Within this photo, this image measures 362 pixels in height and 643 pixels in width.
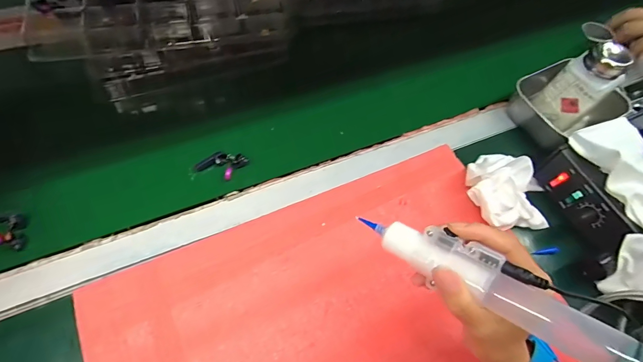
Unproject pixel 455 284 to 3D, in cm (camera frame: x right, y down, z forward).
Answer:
(8.6, 6.6, 22.9)

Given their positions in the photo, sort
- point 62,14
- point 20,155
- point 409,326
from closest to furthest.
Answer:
point 409,326 < point 20,155 < point 62,14

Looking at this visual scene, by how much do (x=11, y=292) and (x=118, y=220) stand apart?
0.437ft

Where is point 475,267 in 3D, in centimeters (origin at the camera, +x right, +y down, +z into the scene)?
(10.2, 5.7, 23.7)

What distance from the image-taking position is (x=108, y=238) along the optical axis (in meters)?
0.349

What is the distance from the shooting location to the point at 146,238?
0.351m

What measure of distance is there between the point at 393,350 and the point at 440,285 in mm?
120

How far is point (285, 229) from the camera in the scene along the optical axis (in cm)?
36.1

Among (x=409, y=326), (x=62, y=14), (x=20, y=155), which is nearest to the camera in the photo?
(x=409, y=326)

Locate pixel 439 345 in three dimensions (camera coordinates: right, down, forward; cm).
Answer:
(10.7, 14.9, 32.4)

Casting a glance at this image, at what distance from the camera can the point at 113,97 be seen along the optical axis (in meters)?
0.448

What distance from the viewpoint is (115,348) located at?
295 millimetres

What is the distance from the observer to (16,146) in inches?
14.52

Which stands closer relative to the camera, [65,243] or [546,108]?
[65,243]

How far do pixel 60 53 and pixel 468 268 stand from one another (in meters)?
0.466

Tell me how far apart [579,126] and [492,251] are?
37.1cm

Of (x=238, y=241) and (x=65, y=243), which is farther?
(x=65, y=243)

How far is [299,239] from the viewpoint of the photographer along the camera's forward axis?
357 mm

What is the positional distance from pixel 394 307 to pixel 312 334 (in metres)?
0.081

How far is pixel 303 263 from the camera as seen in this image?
346mm

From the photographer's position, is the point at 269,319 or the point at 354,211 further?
the point at 354,211

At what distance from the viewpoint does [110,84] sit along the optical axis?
0.434 meters

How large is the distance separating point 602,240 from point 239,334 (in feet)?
1.228
